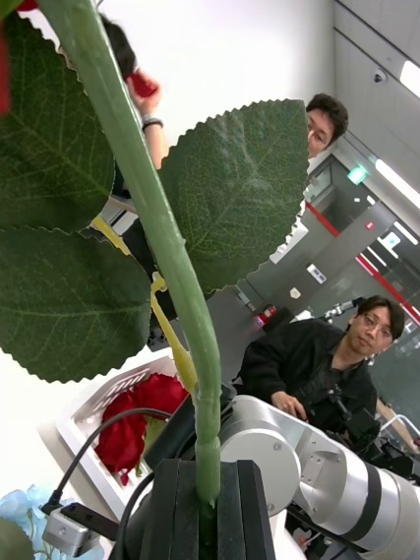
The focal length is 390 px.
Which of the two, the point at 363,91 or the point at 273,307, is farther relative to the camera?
the point at 273,307

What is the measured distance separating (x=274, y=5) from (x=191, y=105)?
0.937 meters

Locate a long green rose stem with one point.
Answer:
[149, 208]

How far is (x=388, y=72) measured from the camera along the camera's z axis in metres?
3.384

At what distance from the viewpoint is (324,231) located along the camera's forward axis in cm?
553.7

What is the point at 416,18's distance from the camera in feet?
8.753

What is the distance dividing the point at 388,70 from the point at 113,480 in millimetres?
3927

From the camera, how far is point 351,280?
541.1 cm

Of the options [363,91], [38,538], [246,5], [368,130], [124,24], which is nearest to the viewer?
[38,538]

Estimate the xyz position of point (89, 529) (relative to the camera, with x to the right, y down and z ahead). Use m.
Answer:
(-0.109, 0.226, 0.346)

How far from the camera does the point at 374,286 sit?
5335 millimetres

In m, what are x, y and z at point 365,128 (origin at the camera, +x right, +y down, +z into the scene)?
(1.827, -1.786, 4.495)

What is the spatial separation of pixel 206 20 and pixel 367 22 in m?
1.478

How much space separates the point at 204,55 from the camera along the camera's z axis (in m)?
2.725

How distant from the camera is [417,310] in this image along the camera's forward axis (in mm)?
5129

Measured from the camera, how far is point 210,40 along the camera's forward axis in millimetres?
2657

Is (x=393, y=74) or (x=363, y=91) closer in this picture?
(x=393, y=74)

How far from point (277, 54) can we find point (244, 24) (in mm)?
599
